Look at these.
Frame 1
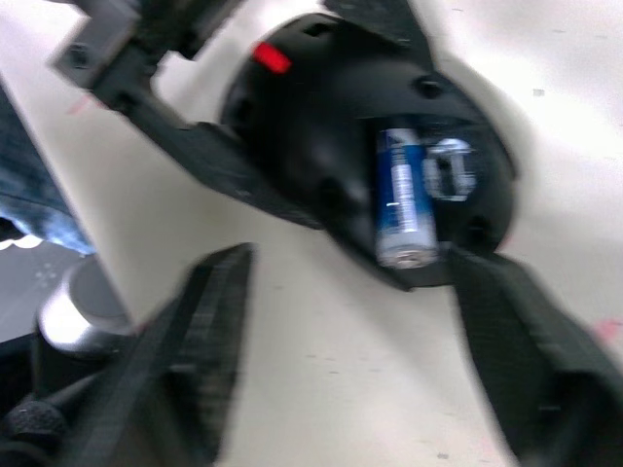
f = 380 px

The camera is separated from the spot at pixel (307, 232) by 137 millimetres.
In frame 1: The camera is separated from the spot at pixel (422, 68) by 115 millimetres.
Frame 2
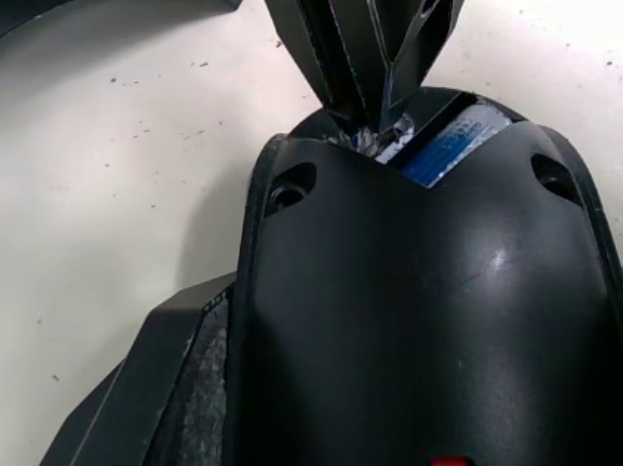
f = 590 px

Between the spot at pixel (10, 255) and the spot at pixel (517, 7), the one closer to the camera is the spot at pixel (10, 255).
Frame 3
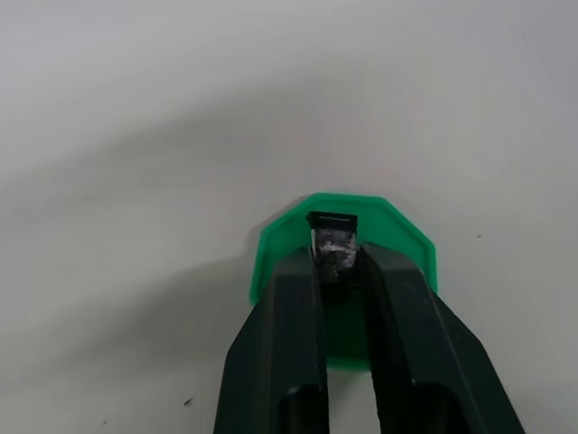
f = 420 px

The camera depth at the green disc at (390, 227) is 113 millimetres.
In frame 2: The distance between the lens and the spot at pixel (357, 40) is 80 millimetres.
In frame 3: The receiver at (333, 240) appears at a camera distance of 101 millimetres.
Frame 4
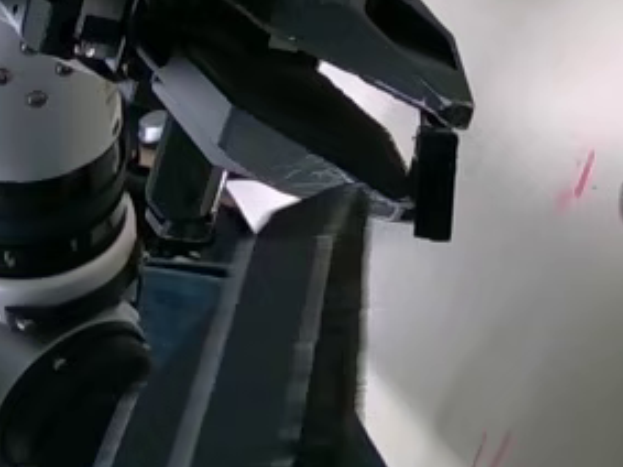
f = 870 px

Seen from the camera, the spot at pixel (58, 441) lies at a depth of 315 millimetres.
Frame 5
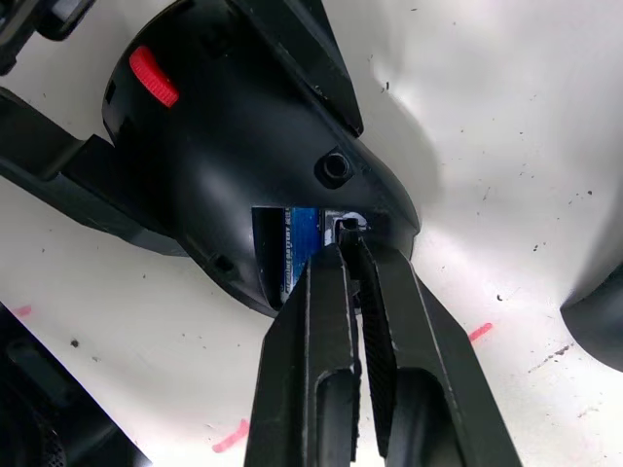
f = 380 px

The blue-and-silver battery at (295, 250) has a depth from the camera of 109 millimetres.
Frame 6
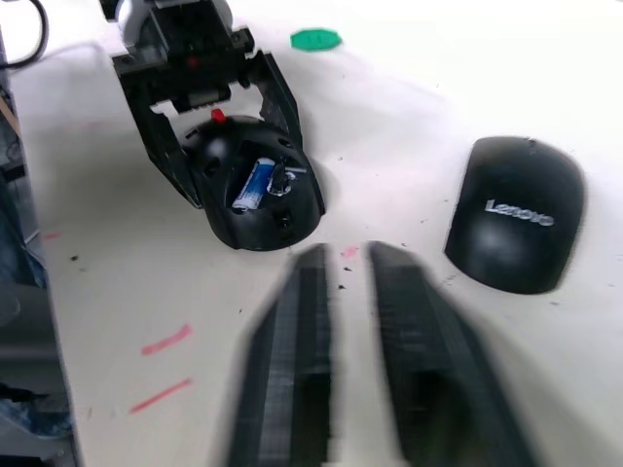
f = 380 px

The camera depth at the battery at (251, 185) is 185 millimetres.
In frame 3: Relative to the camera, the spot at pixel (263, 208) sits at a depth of 124 millimetres.
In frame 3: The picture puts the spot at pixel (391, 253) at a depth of 87 millimetres.
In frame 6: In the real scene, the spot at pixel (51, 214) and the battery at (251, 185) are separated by 115 millimetres, point to point.
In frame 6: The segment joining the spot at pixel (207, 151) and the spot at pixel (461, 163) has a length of 141 millimetres.
